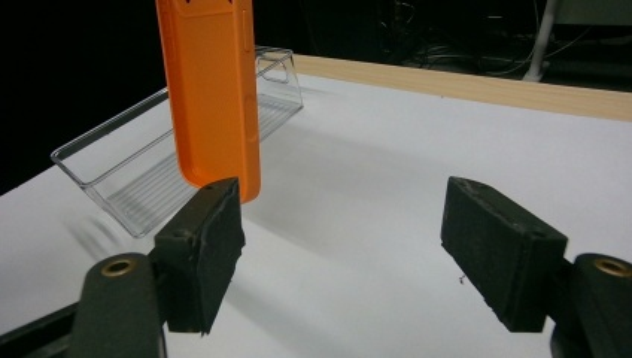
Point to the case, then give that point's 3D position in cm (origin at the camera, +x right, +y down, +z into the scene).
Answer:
[212, 90], at (-6.3, -5.4, 19.9)

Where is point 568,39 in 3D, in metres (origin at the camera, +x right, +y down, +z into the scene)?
(1.137, -0.623, 1.444)

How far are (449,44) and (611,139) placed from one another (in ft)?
5.57

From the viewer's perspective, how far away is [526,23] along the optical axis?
157.8 centimetres

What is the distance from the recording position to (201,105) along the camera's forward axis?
20.8 cm

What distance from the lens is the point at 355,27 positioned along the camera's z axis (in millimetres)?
1519

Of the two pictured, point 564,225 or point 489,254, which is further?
point 564,225

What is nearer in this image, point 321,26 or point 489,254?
point 489,254

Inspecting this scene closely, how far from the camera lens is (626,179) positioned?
24.3cm

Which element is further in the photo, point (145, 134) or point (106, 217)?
point (145, 134)

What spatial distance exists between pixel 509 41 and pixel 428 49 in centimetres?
40.1

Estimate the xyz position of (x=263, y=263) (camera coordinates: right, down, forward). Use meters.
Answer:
(-0.041, 0.067, 0.256)

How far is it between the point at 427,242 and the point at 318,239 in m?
0.08

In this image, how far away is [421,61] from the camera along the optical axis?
1.75 m

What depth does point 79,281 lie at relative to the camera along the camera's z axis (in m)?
0.28

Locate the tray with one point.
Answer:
(127, 172)

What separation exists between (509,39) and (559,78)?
0.40 metres

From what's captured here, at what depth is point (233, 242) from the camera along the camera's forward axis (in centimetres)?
8.8

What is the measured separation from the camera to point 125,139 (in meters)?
0.45
